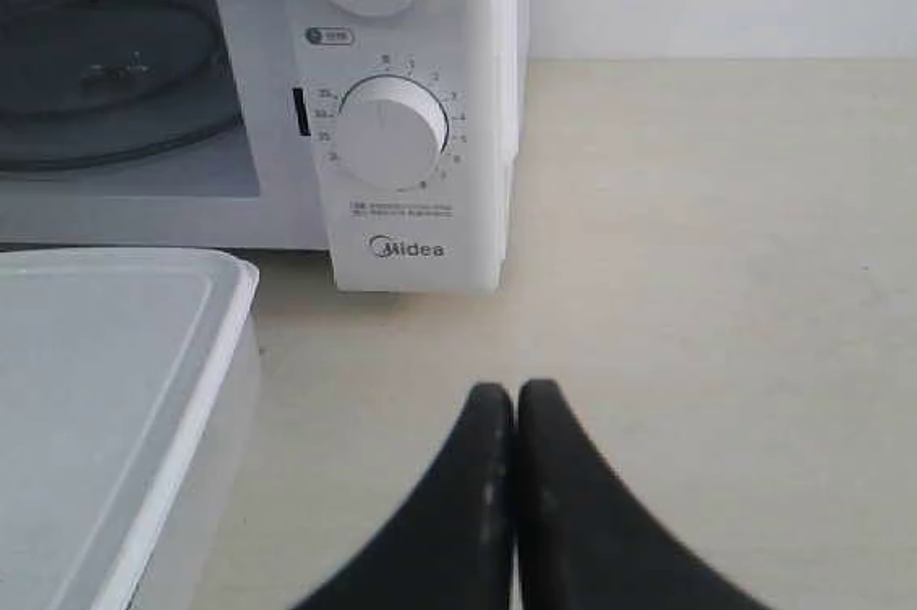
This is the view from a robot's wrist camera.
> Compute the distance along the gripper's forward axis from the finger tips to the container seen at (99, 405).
Approximately 144mm.
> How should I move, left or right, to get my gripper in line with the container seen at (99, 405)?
Left.
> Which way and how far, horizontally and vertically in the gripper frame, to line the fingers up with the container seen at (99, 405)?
144mm left, 87mm down.
